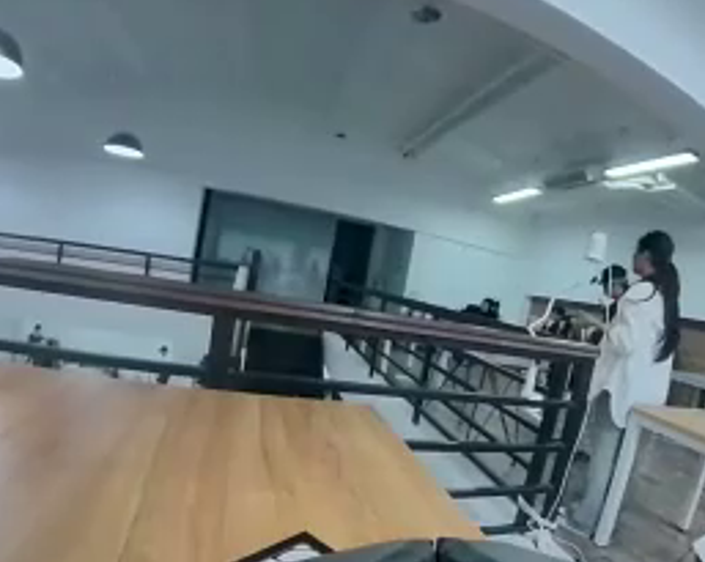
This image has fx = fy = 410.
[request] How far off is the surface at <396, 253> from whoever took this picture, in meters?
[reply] 6.133 meters
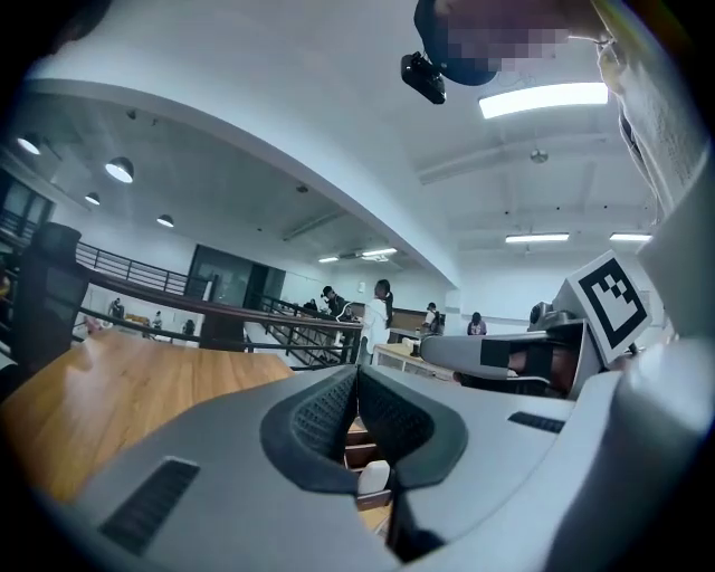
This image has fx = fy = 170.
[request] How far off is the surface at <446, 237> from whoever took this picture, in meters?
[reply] 3.584 meters
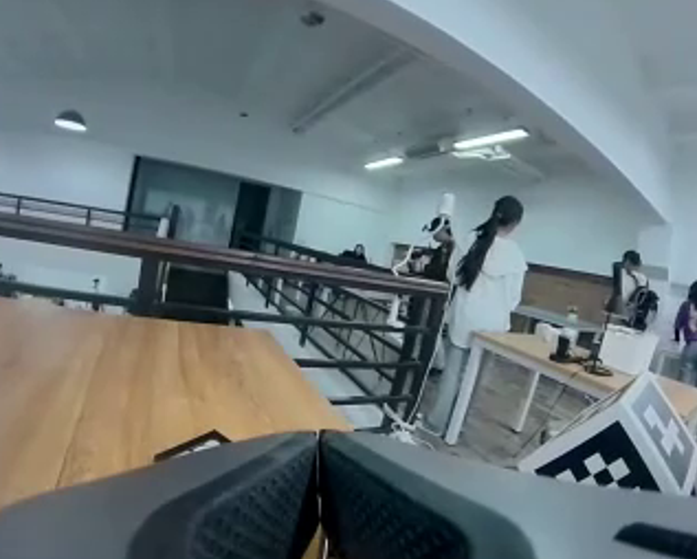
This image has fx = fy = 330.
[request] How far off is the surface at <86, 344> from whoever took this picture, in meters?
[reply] 0.645 meters
